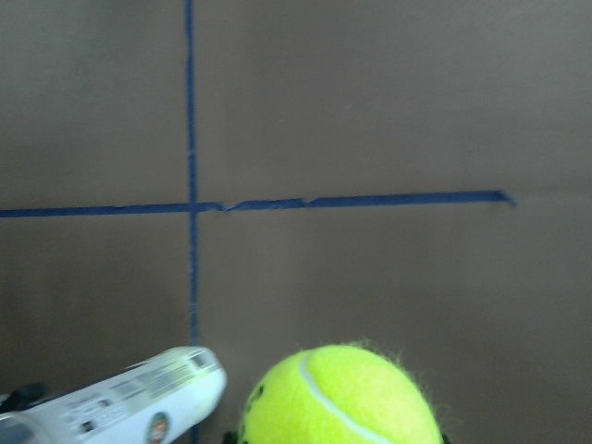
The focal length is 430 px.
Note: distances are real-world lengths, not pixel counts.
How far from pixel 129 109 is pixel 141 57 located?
0.202ft

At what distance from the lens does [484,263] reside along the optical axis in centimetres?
37.5

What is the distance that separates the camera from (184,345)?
18.28 inches

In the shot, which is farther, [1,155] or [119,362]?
[1,155]

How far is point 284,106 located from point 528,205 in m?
0.247

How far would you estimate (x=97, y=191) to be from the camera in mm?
508

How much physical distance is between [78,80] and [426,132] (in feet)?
1.377

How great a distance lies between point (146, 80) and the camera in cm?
49.3

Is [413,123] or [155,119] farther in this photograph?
[155,119]

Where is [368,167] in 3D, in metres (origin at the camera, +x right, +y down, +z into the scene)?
(0.068, -0.051, 0.410)

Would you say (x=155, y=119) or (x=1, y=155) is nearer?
(x=155, y=119)

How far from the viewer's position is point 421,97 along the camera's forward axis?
15.66 inches

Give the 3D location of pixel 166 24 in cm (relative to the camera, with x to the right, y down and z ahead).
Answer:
(-15.0, -22.4, 48.8)

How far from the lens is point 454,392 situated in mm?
378

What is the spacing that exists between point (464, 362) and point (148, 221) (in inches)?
14.01

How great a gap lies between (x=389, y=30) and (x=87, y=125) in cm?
36.5

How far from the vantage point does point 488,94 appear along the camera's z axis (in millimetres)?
380

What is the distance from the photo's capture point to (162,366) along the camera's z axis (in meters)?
0.379

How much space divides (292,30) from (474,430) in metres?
0.416

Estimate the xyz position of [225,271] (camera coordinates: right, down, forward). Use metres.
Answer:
(-0.076, 0.054, 0.452)

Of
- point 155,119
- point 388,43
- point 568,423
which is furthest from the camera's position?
point 155,119

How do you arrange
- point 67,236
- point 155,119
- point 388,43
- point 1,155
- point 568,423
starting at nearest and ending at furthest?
point 568,423, point 388,43, point 155,119, point 67,236, point 1,155

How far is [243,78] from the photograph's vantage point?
1.493 ft
